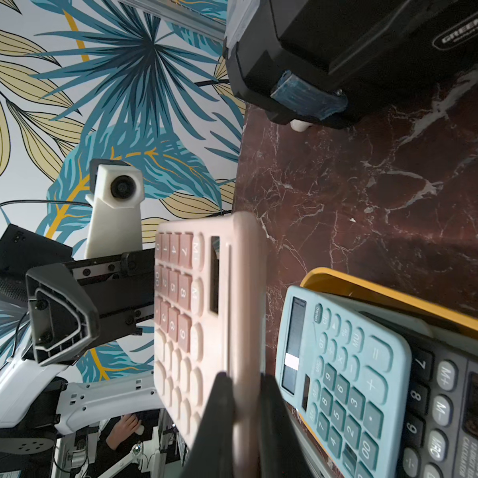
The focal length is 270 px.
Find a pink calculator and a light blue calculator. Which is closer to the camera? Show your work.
Pink calculator: at (210, 253), depth ≈ 12.7 cm
Light blue calculator: at (342, 362), depth ≈ 22.3 cm
Depths: 12.7 < 22.3
Answer: pink calculator
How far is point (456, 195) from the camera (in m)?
0.24
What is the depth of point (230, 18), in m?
0.29
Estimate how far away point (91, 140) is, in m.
0.67
